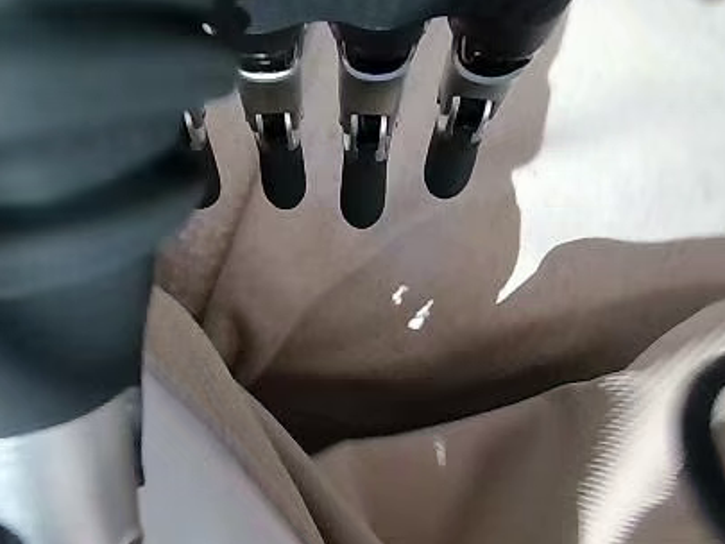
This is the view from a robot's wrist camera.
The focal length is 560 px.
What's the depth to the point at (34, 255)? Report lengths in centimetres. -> Roughly 6.7 centimetres.
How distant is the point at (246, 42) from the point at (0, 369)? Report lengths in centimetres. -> About 12.4 centimetres, straight-line.
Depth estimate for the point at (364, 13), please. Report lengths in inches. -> 3.9 inches or so.
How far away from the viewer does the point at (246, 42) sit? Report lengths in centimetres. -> That's 16.9 centimetres.
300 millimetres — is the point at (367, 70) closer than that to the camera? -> Yes.
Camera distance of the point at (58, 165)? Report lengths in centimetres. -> Approximately 6.5 centimetres.
